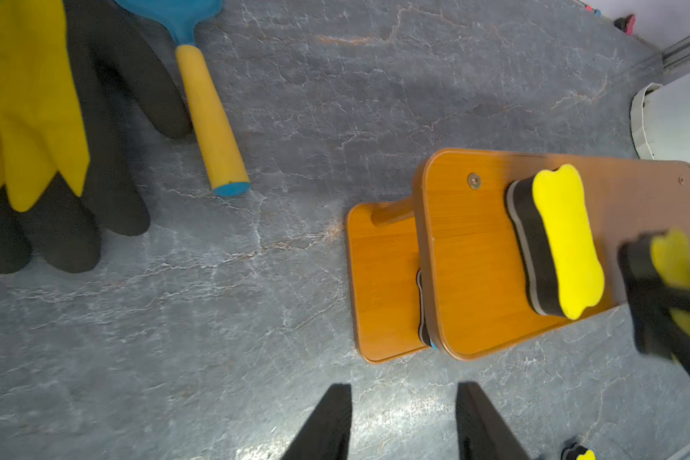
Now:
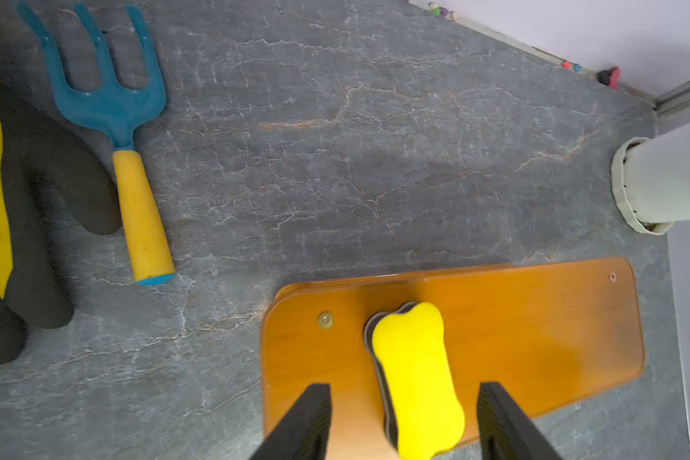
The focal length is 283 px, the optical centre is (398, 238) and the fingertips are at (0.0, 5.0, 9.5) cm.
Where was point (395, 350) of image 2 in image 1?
[552, 203]
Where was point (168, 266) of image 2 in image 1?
[244, 175]
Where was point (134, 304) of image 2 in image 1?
[207, 218]
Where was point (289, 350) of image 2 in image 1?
[447, 207]
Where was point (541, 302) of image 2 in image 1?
[634, 194]
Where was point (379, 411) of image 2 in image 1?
[520, 276]
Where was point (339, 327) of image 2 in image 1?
[485, 191]
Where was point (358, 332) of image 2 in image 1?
[500, 198]
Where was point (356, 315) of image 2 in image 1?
[497, 182]
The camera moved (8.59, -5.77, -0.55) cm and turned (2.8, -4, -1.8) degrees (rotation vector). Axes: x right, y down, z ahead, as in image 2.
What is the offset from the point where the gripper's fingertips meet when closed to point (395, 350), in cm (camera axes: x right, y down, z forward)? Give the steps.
In image 1: (552, 203)
Lens distortion: small
With the camera's turn undone = (552, 203) rotated by (-2.8, 4, 1.8) degrees = (579, 221)
Disparity in x = 579 − 395 = 184 px
Pixels from centre = 579 − 398 = 181 px
Depth = (focal length × move right − pixels from centre × move ahead) ÷ disparity = (283 × 8.59 − 181 × (-0.55)) ÷ 184 = (2430.97 − (-99.55)) ÷ 184 = 2530.52 ÷ 184 = 13.8 cm
Right of the camera ≈ -0.2 cm
Down from the camera ≈ 5.1 cm
Offset = (right, down, depth) − fingertips = (-0.2, 5.1, 13.8) − (0.0, 5.0, 9.5) = (-0.2, 0.1, 4.3) cm
Between the fingers? no
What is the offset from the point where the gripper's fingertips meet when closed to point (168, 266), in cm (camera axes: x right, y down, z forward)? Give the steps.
In image 1: (244, 175)
Lens distortion: small
With the camera's turn undone = (244, 175) rotated by (-2.8, 4, 1.8) degrees = (272, 187)
Disparity in x = 272 − 168 = 104 px
Pixels from centre = 272 − 398 = -126 px
Depth = (focal length × move right − pixels from centre × move ahead) ÷ disparity = (283 × 8.59 − (-126) × (-0.55)) ÷ 104 = (2430.97 − 69.3) ÷ 104 = 2361.67 ÷ 104 = 22.7 cm
Right of the camera ≈ -18.5 cm
Down from the camera ≈ 2.1 cm
Offset = (right, down, depth) − fingertips = (-18.5, 2.1, 22.7) − (0.0, 5.0, 9.5) = (-18.5, -2.9, 13.2) cm
Between the fingers? no
